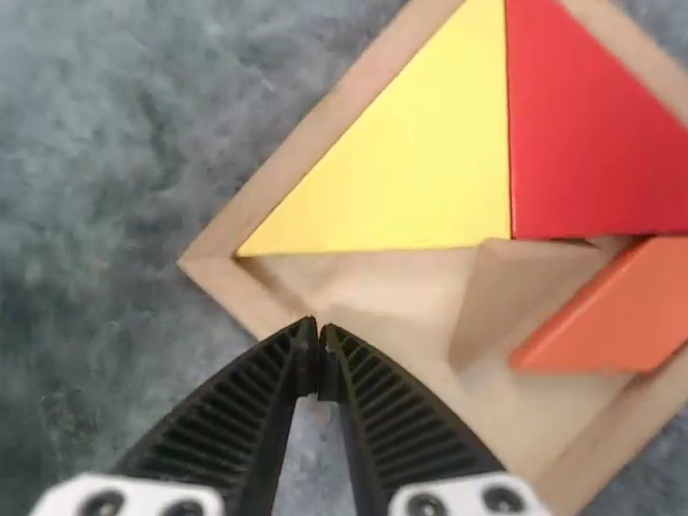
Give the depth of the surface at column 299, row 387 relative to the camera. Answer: The surface at column 299, row 387 sits about 4.5 in away.
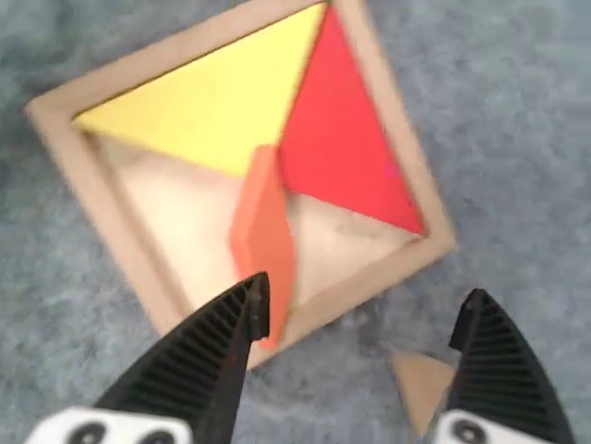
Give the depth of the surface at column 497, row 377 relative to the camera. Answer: The surface at column 497, row 377 sits about 3.4 in away.
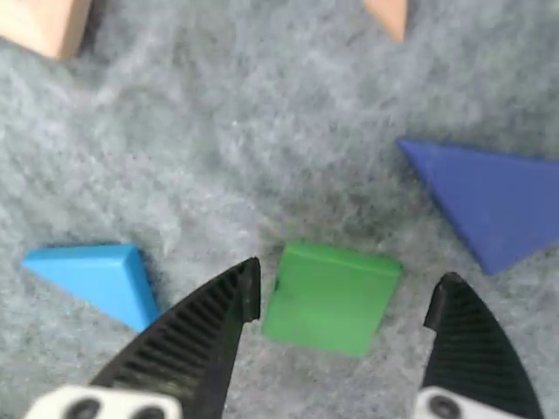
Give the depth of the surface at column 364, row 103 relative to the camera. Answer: The surface at column 364, row 103 sits about 4.2 in away.
